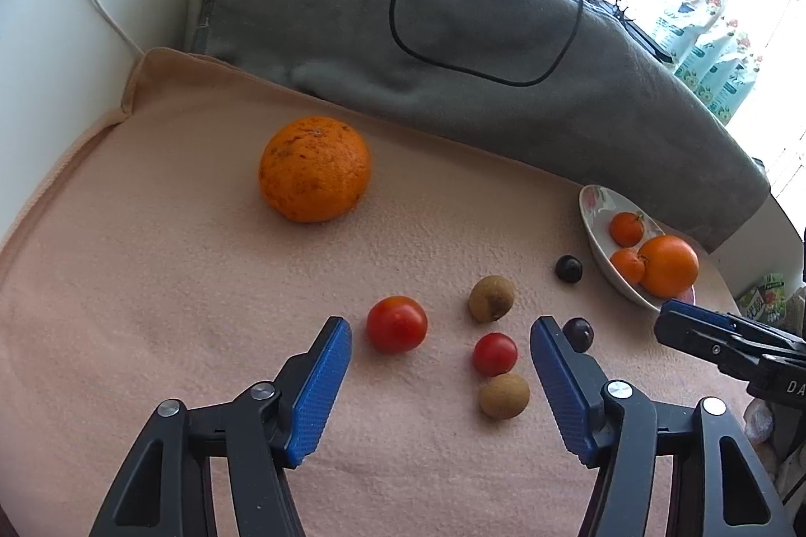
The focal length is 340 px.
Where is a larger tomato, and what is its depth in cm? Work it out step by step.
Position in the image: (397, 324)
Edge pixels: (365, 332), (427, 316)
Size in pixels = √((427 − 365)² + (332 − 316)²) = 64 px
Physical size ≈ 3.2 cm
Depth = focal length × physical size ÷ size in pixels = 340 × 3.2 ÷ 64 = 17.0 cm
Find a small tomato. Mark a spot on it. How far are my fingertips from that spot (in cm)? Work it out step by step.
Where the fingertips would meet: pixel (441, 321), depth ≈ 13.1 cm
Small tomato: pixel (495, 354), depth ≈ 17.8 cm
Forward = object depth − fingertip depth = 17.8 − 13.1 = 4.7 cm
Right of the fingertips ≈ 2.9 cm
Down from the fingertips ≈ 3.2 cm
Straight-line distance = √(forward² + right² + down²) = √(4.7² + 2.9² + 3.2²) = 6.4 cm
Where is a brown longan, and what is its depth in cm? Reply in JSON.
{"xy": [504, 396], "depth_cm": 16.0}
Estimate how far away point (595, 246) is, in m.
0.275
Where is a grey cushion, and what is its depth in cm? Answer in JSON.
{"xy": [448, 29], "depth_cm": 25.0}
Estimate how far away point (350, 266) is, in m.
0.199
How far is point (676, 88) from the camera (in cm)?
29.1
